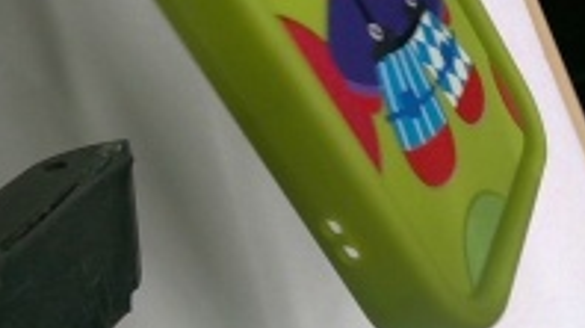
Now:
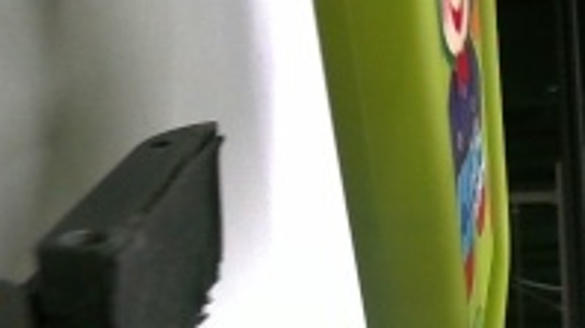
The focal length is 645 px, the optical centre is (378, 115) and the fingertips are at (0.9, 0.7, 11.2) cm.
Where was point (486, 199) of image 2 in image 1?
[483, 89]
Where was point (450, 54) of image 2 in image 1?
out of view
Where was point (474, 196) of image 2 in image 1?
[438, 85]
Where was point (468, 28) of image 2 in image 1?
out of view
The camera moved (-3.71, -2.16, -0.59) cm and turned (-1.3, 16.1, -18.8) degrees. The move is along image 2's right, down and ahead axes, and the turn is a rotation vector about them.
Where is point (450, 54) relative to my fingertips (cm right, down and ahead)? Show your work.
In image 1: out of view, so can't triangulate
Estimated depth ≈ 9.8 cm
Right of the camera = (x - centre x) * depth / focal length = (450 - 378) * 9.8 / 645 = 1.1 cm
Down from the camera = (y - centre y) * depth / focal length = (54 - 115) * 9.8 / 645 = -0.9 cm
Offset = (right, down, depth) - fingertips = (1.1, -0.9, 9.8) - (0.9, 0.7, 11.2) = (0.2, -1.6, -1.4) cm
Would the fingertips close on that exact spot? no
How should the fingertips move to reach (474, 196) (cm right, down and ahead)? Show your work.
In image 1: (438, 85)
Lens distortion: small
Without the rotation = (438, 85) rotated by (1.3, -16.1, 18.8) degrees = (267, 61)
Disparity in x = 267 - 474 = -207 px
Pixels from centre = 267 - 378 = -111 px
Depth = (focal length * move right - pixels from centre * move ahead) / disparity = (645 * (-3.71) - (-111) * (-0.59)) / (-207) = (-2392.95 - 65.49) / (-207) = -2458.44 / (-207) = 11.9 cm
Right of the camera = (x - centre x) * depth / focal length = (474 - 378) * 11.9 / 645 = 1.8 cm
Down from the camera = (y - centre y) * depth / focal length = (196 - 115) * 11.9 / 645 = 1.5 cm
Offset = (right, down, depth) - fingertips = (1.8, 1.5, 11.9) - (0.9, 0.7, 11.2) = (0.9, 0.8, 0.7) cm
Would the fingertips close on that exact spot? maybe
